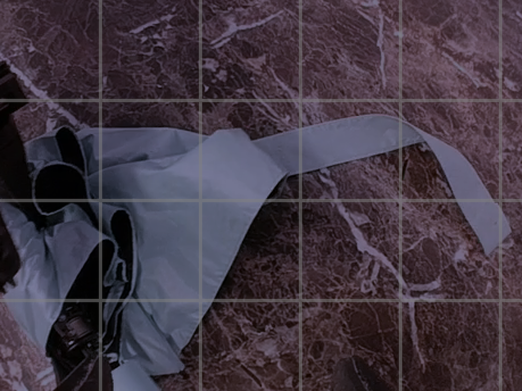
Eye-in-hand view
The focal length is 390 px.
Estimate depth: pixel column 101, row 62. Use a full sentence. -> Measured from the camera, pixel column 101, row 62 is 28.1 cm away.
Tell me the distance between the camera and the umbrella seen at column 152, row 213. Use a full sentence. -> From the viewpoint of this photo, the umbrella seen at column 152, row 213 is 19.2 cm away.
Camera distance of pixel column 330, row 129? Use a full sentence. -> In this image, the depth of pixel column 330, row 129 is roughly 26.3 cm.
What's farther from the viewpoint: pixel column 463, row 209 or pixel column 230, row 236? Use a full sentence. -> Of pixel column 463, row 209 and pixel column 230, row 236, the more distant from the viewpoint is pixel column 463, row 209.
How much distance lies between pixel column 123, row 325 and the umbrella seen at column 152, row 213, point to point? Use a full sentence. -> The Euclidean distance from pixel column 123, row 325 to the umbrella seen at column 152, row 213 measures 6.1 cm.
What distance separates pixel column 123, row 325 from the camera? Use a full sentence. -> Measured from the camera, pixel column 123, row 325 is 18.6 cm away.
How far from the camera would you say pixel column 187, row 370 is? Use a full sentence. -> From the look of it, pixel column 187, row 370 is 20.7 cm from the camera.
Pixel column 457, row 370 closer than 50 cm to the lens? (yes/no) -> yes
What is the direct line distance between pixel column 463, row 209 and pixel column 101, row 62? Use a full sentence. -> From pixel column 463, row 209 to pixel column 101, row 62 it is 29.2 cm.
